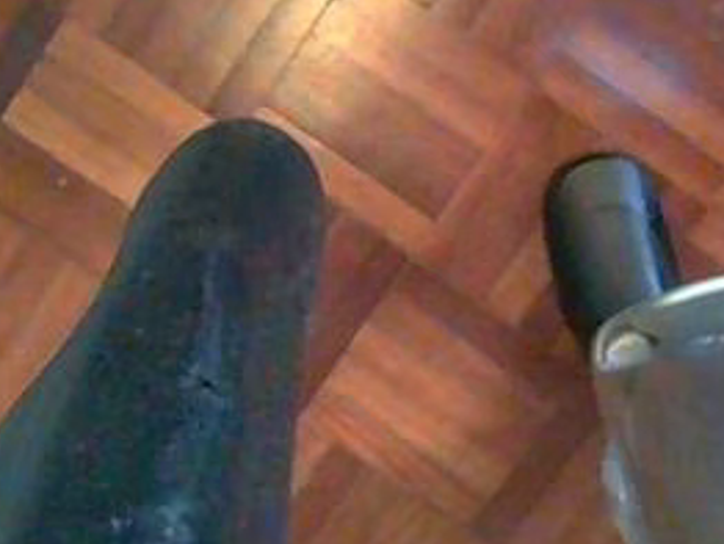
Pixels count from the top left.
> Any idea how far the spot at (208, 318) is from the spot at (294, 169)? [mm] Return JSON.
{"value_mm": 30}
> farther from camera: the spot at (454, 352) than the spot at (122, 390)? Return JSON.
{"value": true}
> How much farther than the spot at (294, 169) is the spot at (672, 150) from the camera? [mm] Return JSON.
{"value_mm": 556}
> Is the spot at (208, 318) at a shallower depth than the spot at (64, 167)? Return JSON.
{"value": true}
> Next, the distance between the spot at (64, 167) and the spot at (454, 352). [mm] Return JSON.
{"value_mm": 269}
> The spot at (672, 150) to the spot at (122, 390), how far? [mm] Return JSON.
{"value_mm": 626}
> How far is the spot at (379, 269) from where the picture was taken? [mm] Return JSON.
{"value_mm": 699}
